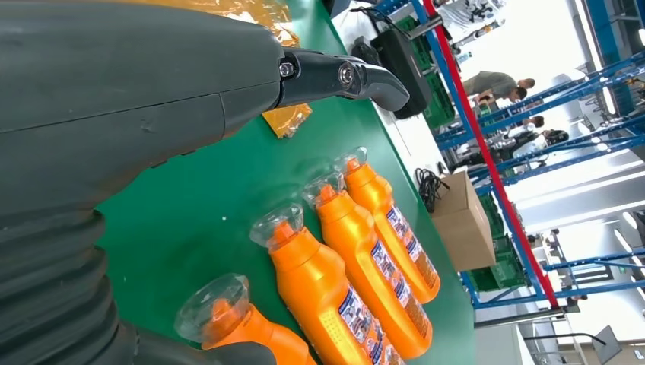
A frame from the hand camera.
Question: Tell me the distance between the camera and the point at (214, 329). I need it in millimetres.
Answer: 256 millimeters

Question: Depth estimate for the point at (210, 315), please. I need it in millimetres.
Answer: 257 millimeters

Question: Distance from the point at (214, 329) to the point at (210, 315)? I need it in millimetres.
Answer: 11 millimeters

